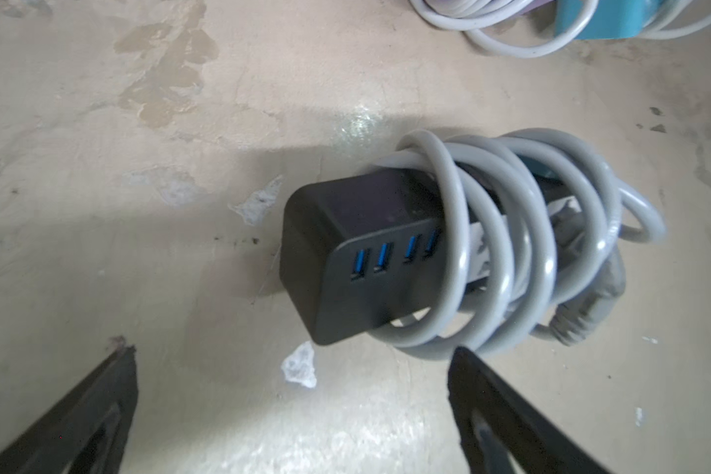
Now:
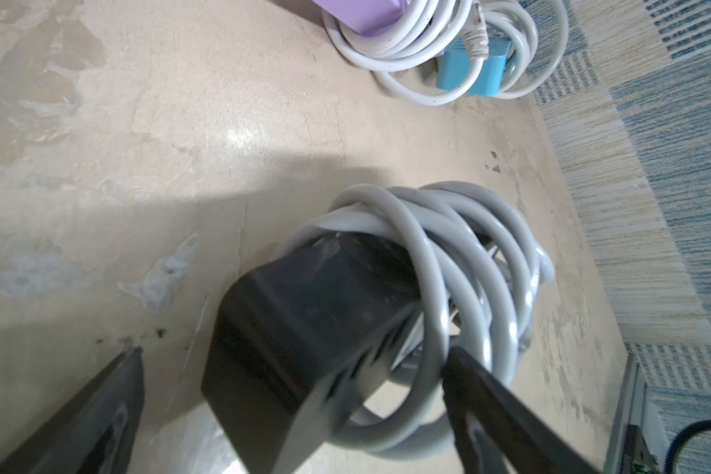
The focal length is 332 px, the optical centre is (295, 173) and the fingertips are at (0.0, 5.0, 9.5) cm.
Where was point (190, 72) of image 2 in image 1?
[278, 56]
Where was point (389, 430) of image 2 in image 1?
[417, 328]
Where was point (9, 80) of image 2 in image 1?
[163, 74]
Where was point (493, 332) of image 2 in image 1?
[534, 259]
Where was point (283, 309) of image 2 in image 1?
[321, 207]
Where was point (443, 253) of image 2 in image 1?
[472, 180]
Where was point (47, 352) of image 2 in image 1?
[187, 239]
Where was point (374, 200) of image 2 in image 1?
[418, 141]
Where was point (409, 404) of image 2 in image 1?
[432, 307]
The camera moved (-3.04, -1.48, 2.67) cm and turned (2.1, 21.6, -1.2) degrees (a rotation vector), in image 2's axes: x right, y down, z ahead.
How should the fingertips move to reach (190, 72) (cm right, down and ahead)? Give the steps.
Same point in image 1: (278, 56)
Lens distortion: small
Without the rotation = (278, 56) rotated by (-2.1, -21.6, 1.2) degrees = (147, 57)
Disparity in x = 147 - 190 = -43 px
Pixels from centre = 147 - 295 = -148 px
Depth = (focal length · move right - pixels from centre · move ahead) / disparity = (332 · (-3.04) - (-148) · 2.67) / (-43) = (-1009.28 - (-395.16)) / (-43) = -614.12 / (-43) = 14.3 cm
Right of the camera ≈ -4.5 cm
Down from the camera ≈ -4.1 cm
Offset = (right, down, depth) - fingertips = (-4.5, -4.1, 14.3) - (0.0, 5.0, 9.5) = (-4.5, -9.1, 4.8) cm
Would the fingertips close on that exact spot? no
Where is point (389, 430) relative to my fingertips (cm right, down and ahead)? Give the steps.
Same point in image 1: (417, 328)
Lens distortion: small
Without the rotation = (417, 328) rotated by (-2.1, -21.6, 1.2) degrees = (284, 334)
Disparity in x = 284 - 389 = -105 px
Pixels from centre = 284 - 295 = -11 px
Depth = (focal length · move right - pixels from centre · move ahead) / disparity = (332 · (-3.04) - (-11) · 2.67) / (-105) = (-1009.28 - (-29.37)) / (-105) = -979.91 / (-105) = 9.3 cm
Right of the camera ≈ 2.7 cm
Down from the camera ≈ 6.8 cm
Offset = (right, down, depth) - fingertips = (2.7, 6.8, 9.3) - (0.0, 5.0, 9.5) = (2.7, 1.8, -0.2) cm
Would the fingertips close on that exact spot? maybe
